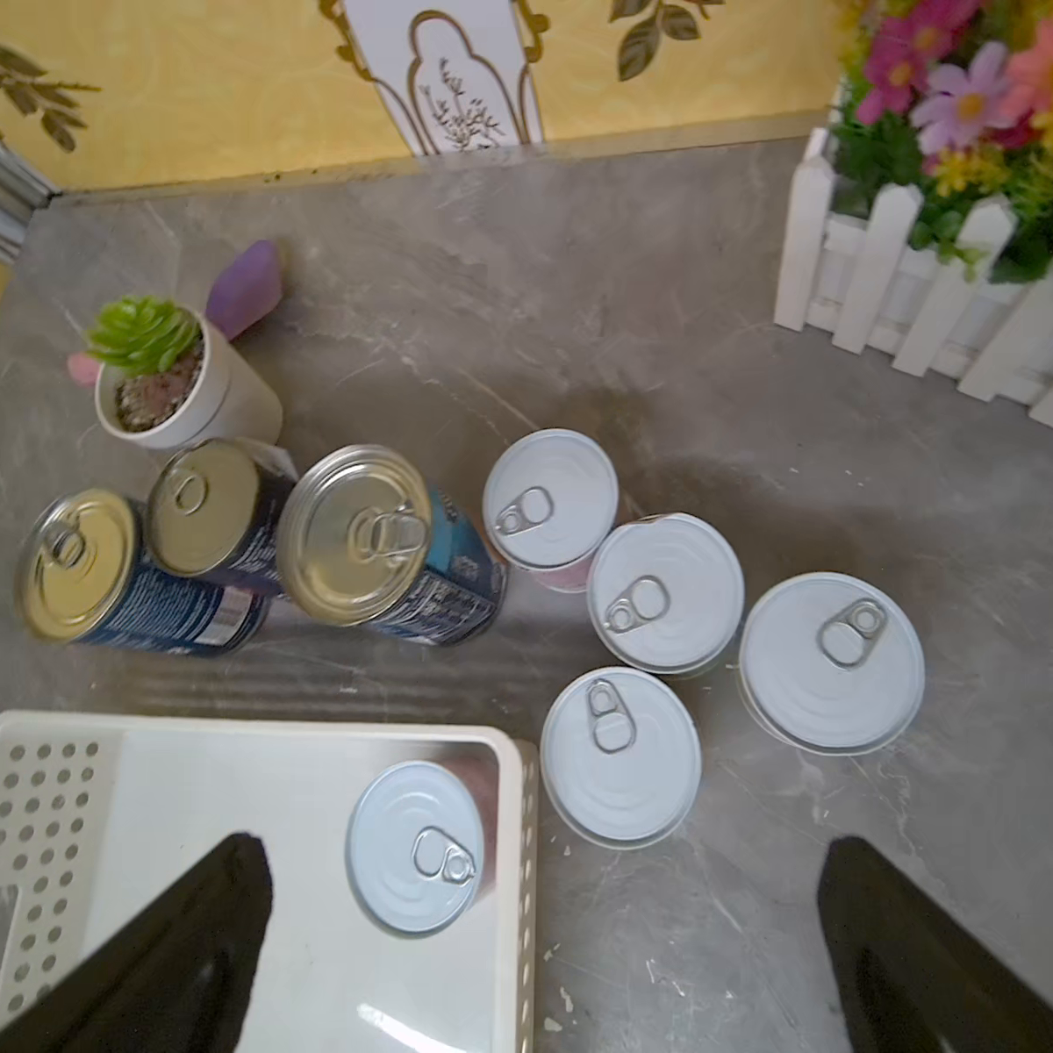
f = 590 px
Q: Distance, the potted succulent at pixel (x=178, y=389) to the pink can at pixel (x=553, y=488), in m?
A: Approximately 0.263 metres
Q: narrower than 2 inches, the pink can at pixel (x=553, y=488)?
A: No
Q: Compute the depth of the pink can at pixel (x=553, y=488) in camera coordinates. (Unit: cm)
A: Approximately 32.6 centimetres
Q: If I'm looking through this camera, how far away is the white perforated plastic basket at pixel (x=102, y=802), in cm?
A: Approximately 40.8 centimetres
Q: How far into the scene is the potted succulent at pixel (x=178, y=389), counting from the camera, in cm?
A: Approximately 39.1 centimetres
